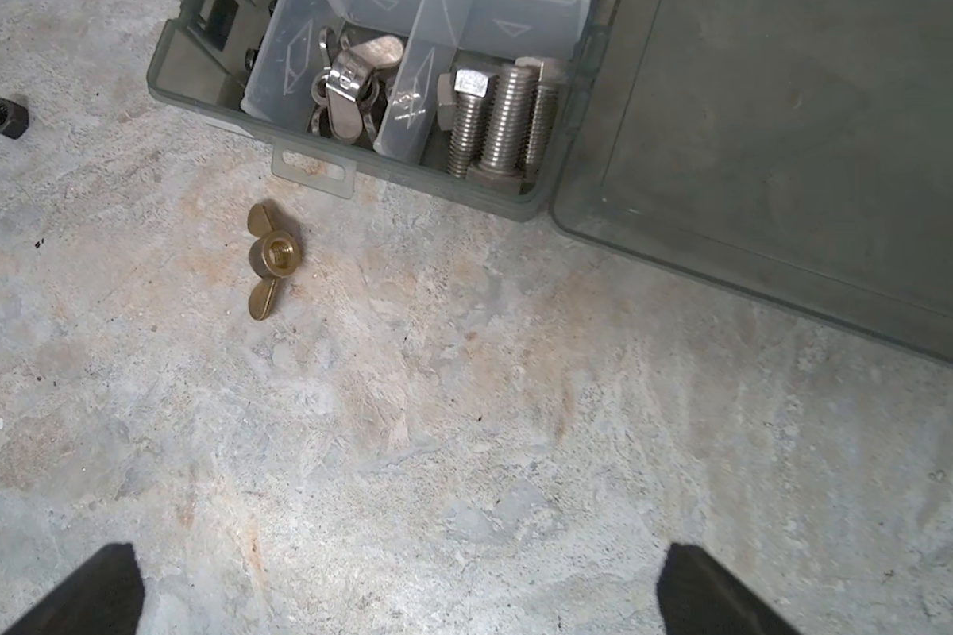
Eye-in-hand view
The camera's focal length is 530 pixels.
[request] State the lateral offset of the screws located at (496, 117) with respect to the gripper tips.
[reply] Right: 1.7 inches.
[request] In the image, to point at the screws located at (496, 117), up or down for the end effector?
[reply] Up.
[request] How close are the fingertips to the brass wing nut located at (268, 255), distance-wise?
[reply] Roughly 7.6 inches.
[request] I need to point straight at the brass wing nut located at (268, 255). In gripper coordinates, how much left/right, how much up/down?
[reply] Left: 2.4 inches; down: 1.1 inches.
